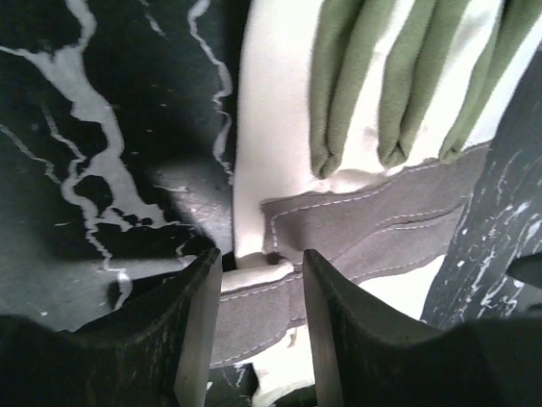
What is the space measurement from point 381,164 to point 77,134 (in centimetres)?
10.7

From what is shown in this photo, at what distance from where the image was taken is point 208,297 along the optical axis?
113 millimetres

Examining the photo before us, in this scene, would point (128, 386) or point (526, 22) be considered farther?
point (526, 22)

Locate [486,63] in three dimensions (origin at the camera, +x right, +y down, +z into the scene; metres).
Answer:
(0.079, -0.051, 0.139)

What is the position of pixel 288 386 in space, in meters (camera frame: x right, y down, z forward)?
(0.011, 0.116, 0.236)

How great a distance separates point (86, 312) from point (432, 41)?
6.00 inches

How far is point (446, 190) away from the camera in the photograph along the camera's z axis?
184 mm

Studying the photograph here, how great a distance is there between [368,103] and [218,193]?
6.0 centimetres

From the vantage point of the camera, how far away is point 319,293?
0.336 feet

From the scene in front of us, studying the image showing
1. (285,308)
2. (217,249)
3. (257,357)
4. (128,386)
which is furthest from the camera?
(257,357)

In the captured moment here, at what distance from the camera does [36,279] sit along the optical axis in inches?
4.66

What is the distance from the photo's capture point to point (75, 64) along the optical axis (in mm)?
92

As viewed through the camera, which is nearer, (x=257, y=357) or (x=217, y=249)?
(x=217, y=249)

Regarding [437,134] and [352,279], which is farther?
[352,279]

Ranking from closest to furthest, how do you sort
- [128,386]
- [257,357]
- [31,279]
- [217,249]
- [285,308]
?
[128,386], [31,279], [217,249], [285,308], [257,357]

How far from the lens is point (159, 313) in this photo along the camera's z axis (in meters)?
0.082

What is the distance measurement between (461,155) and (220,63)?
0.396ft

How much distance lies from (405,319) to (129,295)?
0.103m

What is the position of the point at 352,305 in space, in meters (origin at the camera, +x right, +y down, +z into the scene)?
(0.019, 0.024, 0.088)

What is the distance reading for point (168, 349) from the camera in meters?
0.069

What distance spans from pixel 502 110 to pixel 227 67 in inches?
5.06

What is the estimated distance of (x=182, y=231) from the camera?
135 mm

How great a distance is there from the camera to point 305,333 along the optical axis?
195mm
